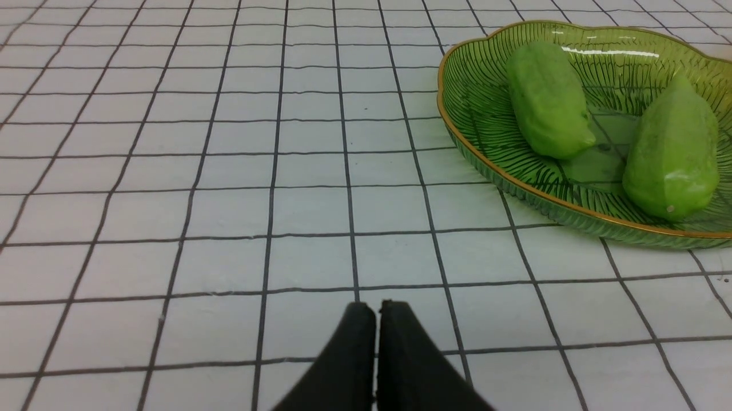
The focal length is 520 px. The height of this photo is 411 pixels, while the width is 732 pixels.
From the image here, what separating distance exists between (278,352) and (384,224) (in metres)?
0.101

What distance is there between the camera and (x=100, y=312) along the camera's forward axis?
0.827 feet

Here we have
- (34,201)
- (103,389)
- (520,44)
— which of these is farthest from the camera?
(520,44)

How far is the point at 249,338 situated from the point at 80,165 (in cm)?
17.4

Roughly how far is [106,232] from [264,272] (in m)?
0.094

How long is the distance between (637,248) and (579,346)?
0.280 ft

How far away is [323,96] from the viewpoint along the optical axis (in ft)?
1.321

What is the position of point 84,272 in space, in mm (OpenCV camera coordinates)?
(-147, 31, 269)

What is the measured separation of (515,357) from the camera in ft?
0.817

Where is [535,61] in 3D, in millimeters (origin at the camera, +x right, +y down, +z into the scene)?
(114, -102, 352)

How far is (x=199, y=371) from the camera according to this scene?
233 mm

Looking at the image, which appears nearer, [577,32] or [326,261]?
[326,261]

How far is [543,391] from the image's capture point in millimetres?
237

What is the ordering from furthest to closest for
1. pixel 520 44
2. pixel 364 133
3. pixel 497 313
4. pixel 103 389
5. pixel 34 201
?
pixel 520 44
pixel 364 133
pixel 34 201
pixel 497 313
pixel 103 389

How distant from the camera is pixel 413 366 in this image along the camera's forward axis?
85 mm

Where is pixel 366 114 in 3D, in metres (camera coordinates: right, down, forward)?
(-0.001, -0.074, 0.388)

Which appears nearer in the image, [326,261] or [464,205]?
[326,261]

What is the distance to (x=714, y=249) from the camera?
0.309 metres

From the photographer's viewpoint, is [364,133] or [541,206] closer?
[541,206]

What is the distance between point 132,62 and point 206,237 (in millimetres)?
213

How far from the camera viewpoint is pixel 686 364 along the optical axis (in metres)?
0.253

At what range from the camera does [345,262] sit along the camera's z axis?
28.3 cm

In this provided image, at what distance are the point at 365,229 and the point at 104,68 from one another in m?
0.267
